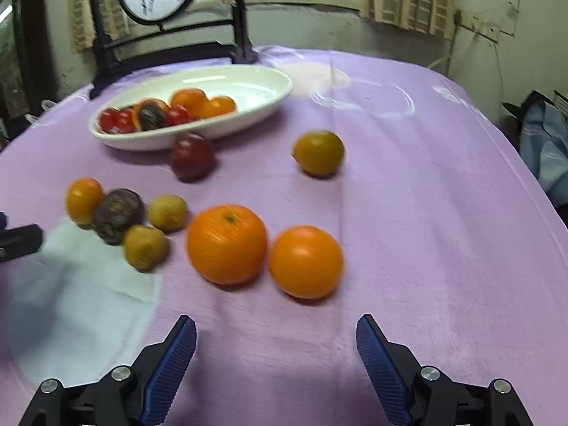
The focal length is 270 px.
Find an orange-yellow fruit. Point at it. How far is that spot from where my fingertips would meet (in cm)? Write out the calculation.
Where the fingertips would meet: pixel (279, 323), depth ≈ 12.9 cm
Orange-yellow fruit: pixel (227, 237), depth ≈ 13.1 cm
Ahead = object depth - fingertip depth = 13.1 - 12.9 = 0.2 cm
Right of the fingertips ≈ -2.5 cm
Down from the fingertips ≈ -4.2 cm
Total distance = √(ahead² + right² + down²) = √(0.2² + (-2.5)² + (-4.2)²) = 4.9 cm
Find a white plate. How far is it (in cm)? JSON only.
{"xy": [257, 88], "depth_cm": 33.0}
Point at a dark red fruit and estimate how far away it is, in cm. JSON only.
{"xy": [107, 120], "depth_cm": 25.2}
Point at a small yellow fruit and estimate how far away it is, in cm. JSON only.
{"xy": [146, 245], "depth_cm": 14.9}
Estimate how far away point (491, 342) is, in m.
0.116
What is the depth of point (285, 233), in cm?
13.8
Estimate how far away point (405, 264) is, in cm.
15.6
